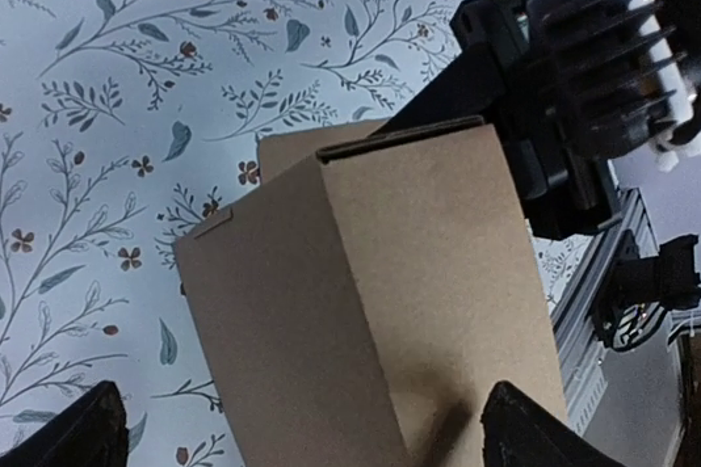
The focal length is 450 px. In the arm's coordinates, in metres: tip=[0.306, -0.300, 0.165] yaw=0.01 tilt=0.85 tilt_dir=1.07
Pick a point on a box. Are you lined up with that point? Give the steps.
Box: pixel (366, 294)
Where the gripper would land if it went straight down: (159, 348)
Error right in the picture ≈ 0.007 m
Error up in the picture ≈ 0.028 m
Picture right, in the arm's axes = (cos(yaw), sin(yaw)) = (cos(0.01), sin(0.01)) = (1.000, 0.010)
Picture up, in the arm's axes = (-sin(yaw), cos(yaw)) = (-0.010, 1.000)
Move = error right * picture right + error up * picture up = 0.007 * (1.000, 0.010) + 0.028 * (-0.010, 1.000) = (0.007, 0.028) m
Target = tip + move = (0.306, -0.300) + (0.007, 0.028) = (0.313, -0.272) m
Distance to move = sqrt(0.007^2 + 0.028^2) = 0.029 m
Lined up (within 0.02 m)? 0.029 >= 0.02, so no
